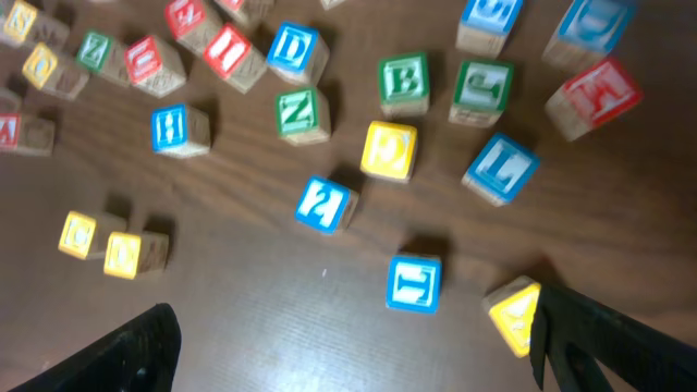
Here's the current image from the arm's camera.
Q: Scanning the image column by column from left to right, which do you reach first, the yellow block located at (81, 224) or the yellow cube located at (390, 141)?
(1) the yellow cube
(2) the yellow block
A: 2
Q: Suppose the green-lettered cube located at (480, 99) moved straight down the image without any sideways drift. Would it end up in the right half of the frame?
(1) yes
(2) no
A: 1
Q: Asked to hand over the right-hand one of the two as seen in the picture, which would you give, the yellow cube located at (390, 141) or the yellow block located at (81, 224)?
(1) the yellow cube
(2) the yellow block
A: 1
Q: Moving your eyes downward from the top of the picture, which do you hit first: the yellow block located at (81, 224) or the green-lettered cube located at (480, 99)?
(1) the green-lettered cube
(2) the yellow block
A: 1
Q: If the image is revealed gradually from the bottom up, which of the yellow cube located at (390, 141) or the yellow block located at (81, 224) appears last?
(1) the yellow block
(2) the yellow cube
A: 2
